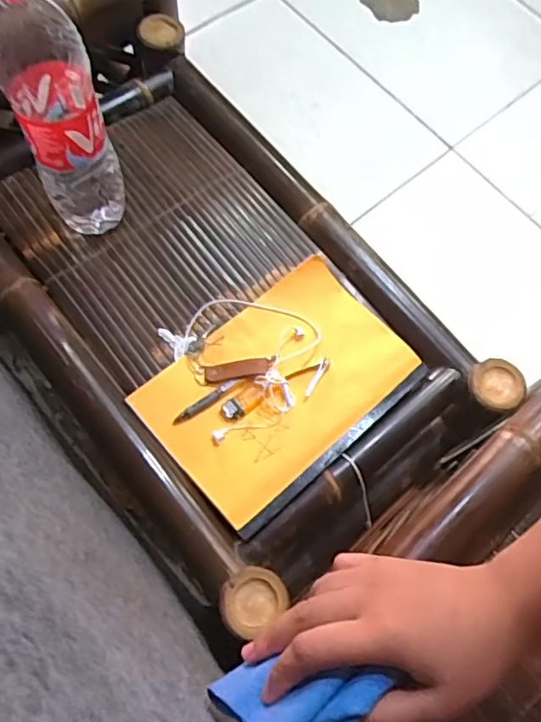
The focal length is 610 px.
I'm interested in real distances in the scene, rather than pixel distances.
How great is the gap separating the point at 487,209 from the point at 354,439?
75.5 cm

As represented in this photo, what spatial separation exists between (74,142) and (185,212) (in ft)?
0.66

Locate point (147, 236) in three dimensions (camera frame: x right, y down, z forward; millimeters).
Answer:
(-156, -158, 777)

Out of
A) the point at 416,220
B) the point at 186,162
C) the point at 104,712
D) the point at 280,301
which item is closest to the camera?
the point at 104,712

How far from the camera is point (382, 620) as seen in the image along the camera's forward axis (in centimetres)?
30.5

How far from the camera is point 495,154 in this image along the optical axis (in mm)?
1407

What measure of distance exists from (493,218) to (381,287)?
1.929ft

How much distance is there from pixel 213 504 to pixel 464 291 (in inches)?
32.16

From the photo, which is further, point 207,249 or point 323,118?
point 323,118

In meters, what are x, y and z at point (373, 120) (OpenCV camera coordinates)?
(0.235, -0.550, 1.379)

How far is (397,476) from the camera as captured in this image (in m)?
0.77

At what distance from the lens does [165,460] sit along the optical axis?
674 millimetres

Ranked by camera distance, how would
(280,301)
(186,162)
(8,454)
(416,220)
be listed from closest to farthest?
(8,454)
(280,301)
(186,162)
(416,220)

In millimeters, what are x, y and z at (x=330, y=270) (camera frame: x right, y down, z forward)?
(76, -115, 771)

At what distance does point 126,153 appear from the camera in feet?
2.67

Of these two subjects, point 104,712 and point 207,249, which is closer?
point 104,712

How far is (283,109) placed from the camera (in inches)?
54.49

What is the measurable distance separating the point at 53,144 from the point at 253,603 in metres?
0.50

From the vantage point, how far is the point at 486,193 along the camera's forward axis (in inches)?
48.67

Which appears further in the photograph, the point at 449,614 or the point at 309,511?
the point at 309,511

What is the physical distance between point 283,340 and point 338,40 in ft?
4.07

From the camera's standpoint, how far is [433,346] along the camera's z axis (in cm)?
74.1

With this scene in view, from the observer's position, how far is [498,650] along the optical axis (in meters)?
0.30
